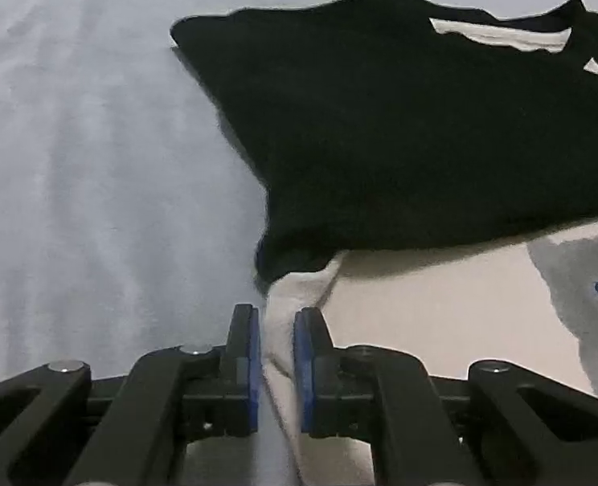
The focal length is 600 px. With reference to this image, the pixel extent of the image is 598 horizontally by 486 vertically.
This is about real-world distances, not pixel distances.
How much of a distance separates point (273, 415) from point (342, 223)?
0.07 meters

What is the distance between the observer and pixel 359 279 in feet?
0.64

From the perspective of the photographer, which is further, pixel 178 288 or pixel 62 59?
pixel 62 59

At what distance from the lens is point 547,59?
320 millimetres

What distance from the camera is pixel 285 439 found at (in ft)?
0.51

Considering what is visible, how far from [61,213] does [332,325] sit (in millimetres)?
94

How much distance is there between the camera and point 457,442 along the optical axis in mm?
75

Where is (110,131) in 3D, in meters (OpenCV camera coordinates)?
(-0.071, -0.041, 0.216)

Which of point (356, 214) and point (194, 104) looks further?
point (194, 104)

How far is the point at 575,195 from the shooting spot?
236mm

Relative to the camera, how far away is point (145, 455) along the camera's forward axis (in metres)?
0.07

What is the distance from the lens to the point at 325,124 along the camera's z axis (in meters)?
0.23

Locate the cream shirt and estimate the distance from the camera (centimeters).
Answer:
(546, 348), 19.5 centimeters

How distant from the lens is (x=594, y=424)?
0.08m

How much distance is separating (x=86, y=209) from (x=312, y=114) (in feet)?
0.31

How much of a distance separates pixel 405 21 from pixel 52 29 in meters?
0.18

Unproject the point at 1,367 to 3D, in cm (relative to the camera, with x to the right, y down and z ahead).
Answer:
(-8.0, 3.6, 14.6)

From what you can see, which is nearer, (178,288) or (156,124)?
(178,288)
